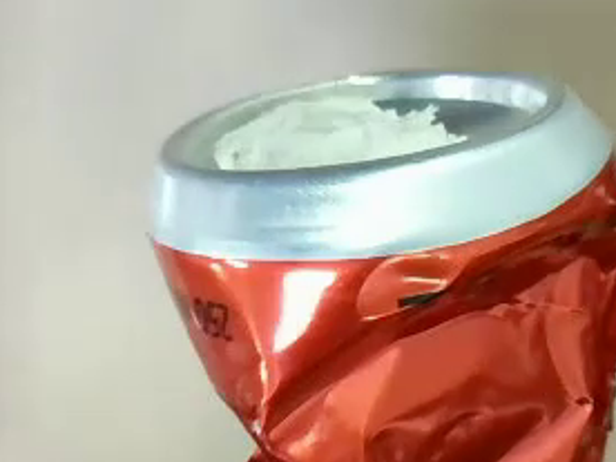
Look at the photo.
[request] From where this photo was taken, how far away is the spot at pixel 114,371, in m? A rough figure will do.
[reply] Its depth is about 0.24 meters.
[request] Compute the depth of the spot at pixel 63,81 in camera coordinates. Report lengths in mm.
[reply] Estimated at 206 millimeters.
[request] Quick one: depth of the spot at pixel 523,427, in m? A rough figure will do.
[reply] Roughly 0.09 meters from the viewpoint.
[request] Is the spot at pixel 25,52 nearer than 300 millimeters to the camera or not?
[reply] yep
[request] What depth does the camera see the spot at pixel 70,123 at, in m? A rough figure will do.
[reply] Around 0.21 meters.
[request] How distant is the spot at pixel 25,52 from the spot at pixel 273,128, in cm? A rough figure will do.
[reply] My estimate is 12 centimeters.
